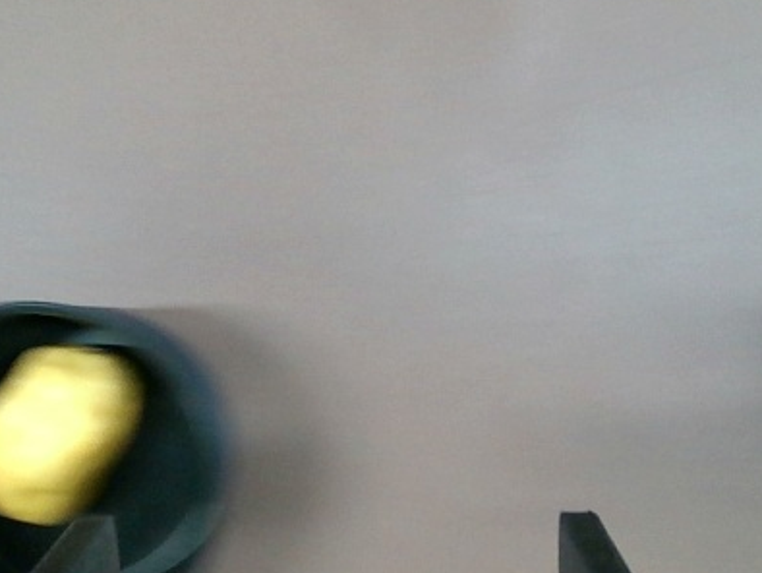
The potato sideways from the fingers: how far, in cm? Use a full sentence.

Compared with the fingertips, the potato sits off to the side by 15.2 centimetres to the left.

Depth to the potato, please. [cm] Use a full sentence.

The range from the camera to the potato is 35.9 centimetres.

